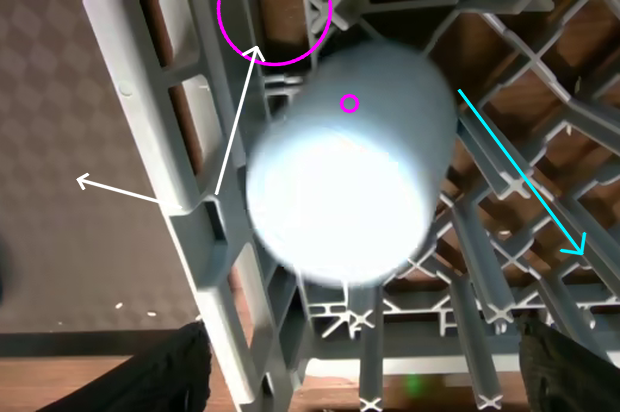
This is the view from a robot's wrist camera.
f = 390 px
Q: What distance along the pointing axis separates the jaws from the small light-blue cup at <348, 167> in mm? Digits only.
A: 26
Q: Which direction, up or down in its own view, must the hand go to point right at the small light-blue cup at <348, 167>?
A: up
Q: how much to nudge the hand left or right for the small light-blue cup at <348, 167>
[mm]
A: 2 left
